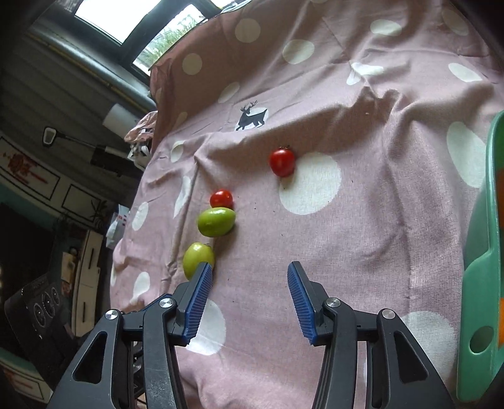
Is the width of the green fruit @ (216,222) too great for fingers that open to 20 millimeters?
yes
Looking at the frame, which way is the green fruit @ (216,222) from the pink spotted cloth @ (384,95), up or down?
down
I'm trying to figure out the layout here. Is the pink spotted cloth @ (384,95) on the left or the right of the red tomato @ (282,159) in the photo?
right
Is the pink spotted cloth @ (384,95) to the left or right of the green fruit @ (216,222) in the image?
right
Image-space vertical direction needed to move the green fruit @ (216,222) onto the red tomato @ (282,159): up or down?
up
